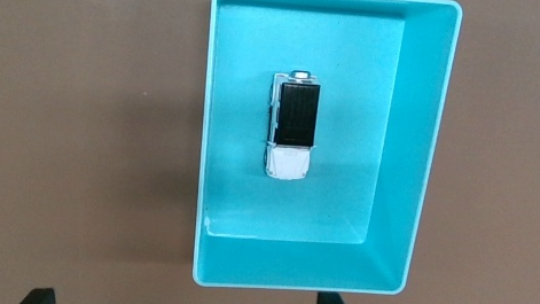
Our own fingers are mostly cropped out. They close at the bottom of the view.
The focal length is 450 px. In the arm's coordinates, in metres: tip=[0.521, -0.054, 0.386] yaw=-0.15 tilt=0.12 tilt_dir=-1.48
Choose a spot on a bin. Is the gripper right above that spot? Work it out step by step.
Bin: at (419, 150)
Spot straight below the gripper: (198, 118)
Gap right in the image: about 0.239 m
Gap up in the image: about -0.027 m
Image right, in the arm's axes = (cos(yaw), sin(yaw)) = (cos(-0.15), sin(-0.15)) = (0.989, -0.149)
Image up, in the arm's axes = (-sin(yaw), cos(yaw)) = (0.149, 0.989)
Move = gap right * image right + gap up * image up = 0.239 * (0.989, -0.149) + (-0.027) * (0.149, 0.989) = (0.232, -0.062) m
Target = tip + move = (0.521, -0.054) + (0.232, -0.062) = (0.753, -0.116) m
Length of the move = sqrt(0.232^2 + (-0.062)^2) = 0.240 m
Lined up (within 0.02 m)? 0.240 >= 0.02, so no
